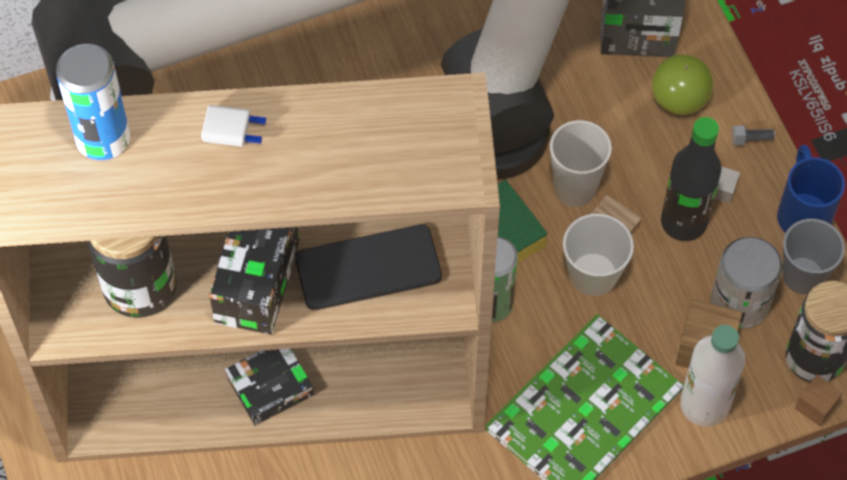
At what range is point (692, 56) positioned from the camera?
270.9cm

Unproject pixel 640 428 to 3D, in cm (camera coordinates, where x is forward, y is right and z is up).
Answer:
(252.2, 26.1, -22.6)

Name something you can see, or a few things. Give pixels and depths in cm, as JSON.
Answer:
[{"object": "cup", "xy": [578, 161], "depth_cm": 267.8}, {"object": "bottle", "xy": [713, 377], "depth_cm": 241.8}]

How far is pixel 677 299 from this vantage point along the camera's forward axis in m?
2.617

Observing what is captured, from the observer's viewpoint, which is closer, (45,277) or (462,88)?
(462,88)

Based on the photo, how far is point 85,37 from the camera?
89.76 inches

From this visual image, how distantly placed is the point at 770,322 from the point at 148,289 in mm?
816

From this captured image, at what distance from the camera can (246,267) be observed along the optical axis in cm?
223.0

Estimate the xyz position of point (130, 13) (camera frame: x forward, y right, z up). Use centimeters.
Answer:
(229.7, -32.0, 24.7)

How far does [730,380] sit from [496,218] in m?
0.502

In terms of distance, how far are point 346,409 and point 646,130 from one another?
55.2cm

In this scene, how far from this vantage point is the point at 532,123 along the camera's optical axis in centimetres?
261.3

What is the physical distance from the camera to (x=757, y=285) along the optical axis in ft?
8.213

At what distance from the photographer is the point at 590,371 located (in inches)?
100.66

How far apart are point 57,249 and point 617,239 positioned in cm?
70.1

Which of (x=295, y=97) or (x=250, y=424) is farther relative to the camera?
(x=250, y=424)

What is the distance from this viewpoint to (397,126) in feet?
6.790

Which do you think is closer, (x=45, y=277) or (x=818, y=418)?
(x=45, y=277)
